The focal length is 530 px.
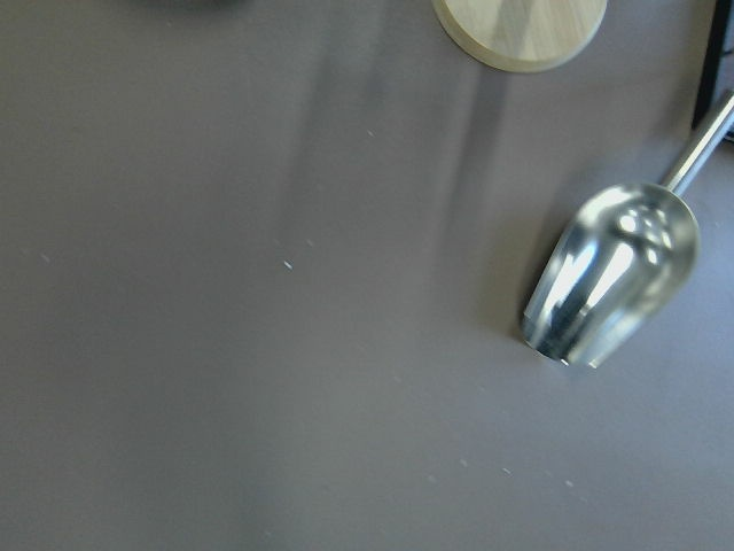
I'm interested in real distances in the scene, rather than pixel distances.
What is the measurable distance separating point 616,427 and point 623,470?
3.4cm

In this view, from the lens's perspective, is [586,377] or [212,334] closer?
[212,334]

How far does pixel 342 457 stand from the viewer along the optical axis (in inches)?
15.33

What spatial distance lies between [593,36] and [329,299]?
0.308 m

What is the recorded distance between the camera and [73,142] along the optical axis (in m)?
0.376

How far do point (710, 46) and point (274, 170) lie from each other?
384 mm

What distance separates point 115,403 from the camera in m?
0.369

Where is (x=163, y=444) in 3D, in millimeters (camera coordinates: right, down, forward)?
(-144, 120, 372)

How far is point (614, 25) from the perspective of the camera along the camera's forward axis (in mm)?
441

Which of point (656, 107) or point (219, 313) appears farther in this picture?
point (656, 107)

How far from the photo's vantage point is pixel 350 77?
40.8 centimetres

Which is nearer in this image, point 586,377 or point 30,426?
point 30,426

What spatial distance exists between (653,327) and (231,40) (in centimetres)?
40.0

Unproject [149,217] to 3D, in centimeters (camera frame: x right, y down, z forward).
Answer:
(-15.7, -4.0, 38.1)

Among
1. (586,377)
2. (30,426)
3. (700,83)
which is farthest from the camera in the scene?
(700,83)

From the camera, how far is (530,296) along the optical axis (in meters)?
0.417

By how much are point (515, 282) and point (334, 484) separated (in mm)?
205

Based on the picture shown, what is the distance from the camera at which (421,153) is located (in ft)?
1.351

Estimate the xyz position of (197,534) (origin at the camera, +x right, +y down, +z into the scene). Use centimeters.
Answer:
(-12.0, 18.3, 37.2)

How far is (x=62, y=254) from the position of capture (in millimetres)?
371

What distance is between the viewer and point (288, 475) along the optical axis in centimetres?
38.3

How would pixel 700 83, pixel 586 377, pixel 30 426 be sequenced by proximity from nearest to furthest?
pixel 30 426 → pixel 586 377 → pixel 700 83

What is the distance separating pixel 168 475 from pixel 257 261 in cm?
16.3
